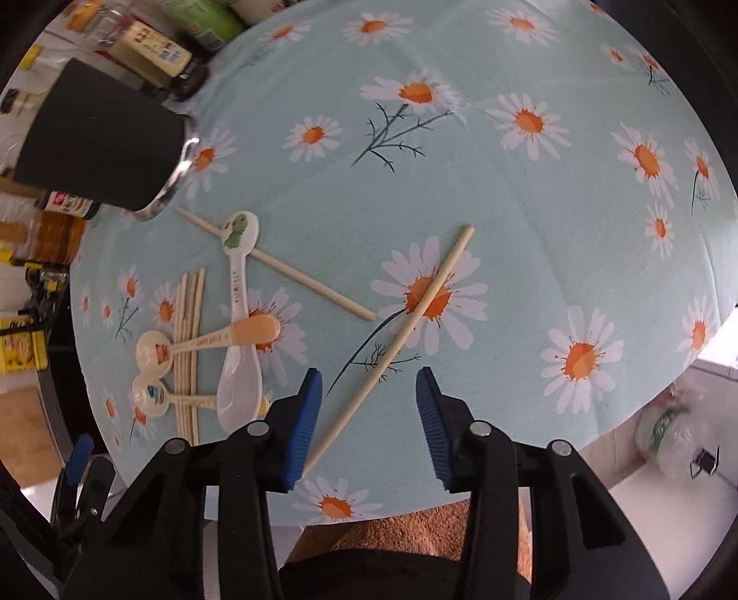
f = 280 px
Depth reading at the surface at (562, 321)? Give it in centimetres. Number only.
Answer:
12.9
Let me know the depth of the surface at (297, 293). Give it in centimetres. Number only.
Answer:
16.6
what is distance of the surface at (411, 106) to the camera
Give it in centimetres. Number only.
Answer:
14.7
